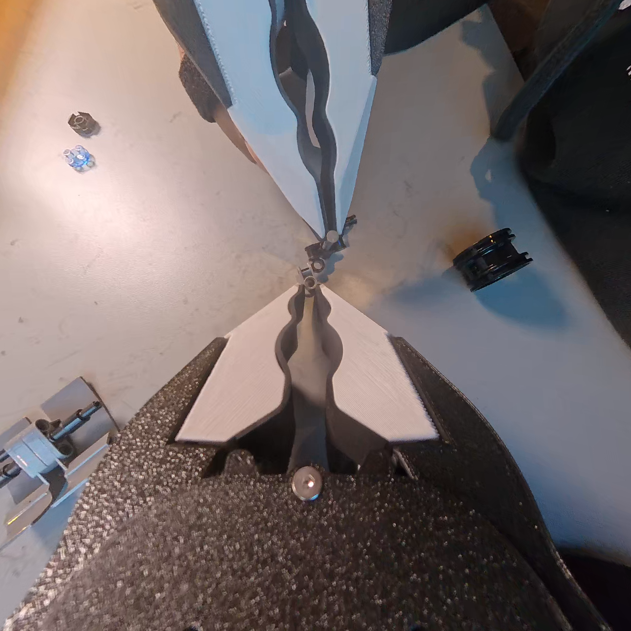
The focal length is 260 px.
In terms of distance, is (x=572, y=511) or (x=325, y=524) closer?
(x=325, y=524)

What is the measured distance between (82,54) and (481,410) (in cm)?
37.8

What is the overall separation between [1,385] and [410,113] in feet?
1.002

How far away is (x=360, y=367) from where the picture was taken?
0.278 feet

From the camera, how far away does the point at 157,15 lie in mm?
218

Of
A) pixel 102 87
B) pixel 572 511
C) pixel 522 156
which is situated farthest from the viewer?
pixel 102 87

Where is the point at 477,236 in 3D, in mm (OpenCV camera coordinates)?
(100, -49, 164)

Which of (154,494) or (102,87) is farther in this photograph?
(102,87)

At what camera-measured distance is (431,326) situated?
151mm

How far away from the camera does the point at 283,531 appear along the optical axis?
45mm

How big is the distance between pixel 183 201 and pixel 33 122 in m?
0.136

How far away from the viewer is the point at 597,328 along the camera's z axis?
0.487 feet

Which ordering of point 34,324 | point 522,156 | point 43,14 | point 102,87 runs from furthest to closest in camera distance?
point 43,14, point 102,87, point 522,156, point 34,324

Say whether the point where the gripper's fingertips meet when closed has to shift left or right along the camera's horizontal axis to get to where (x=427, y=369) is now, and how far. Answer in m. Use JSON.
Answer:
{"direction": "right", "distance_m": 0.035}

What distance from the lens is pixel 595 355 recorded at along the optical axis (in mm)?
145

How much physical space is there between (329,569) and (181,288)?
0.507 feet

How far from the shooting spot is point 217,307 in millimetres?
156

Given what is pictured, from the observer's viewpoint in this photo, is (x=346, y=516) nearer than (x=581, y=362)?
Yes

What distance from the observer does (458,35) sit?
0.206 meters

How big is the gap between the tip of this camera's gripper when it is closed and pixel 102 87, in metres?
0.230

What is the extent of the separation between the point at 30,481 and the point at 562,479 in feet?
0.870

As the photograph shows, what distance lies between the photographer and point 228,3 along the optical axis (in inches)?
3.51

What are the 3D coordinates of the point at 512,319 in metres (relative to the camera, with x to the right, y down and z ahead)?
(0.112, 0.002, 0.151)

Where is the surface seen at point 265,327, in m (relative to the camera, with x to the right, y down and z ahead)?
(-0.019, 0.005, 0.102)

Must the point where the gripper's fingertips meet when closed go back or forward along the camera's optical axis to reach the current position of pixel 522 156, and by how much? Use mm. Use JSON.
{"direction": "forward", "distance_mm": 23}

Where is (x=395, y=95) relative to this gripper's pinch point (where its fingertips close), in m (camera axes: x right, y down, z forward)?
(0.058, -0.145, 0.040)

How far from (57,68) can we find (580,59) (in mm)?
347
